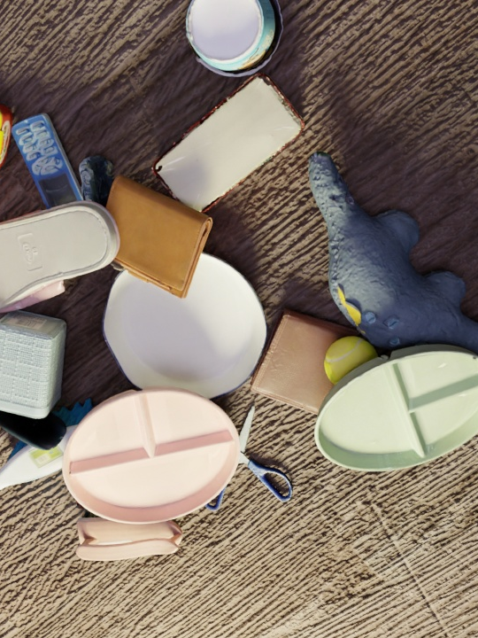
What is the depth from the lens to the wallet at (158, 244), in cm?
95.1
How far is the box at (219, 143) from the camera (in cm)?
92.8
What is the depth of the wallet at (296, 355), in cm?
102.6
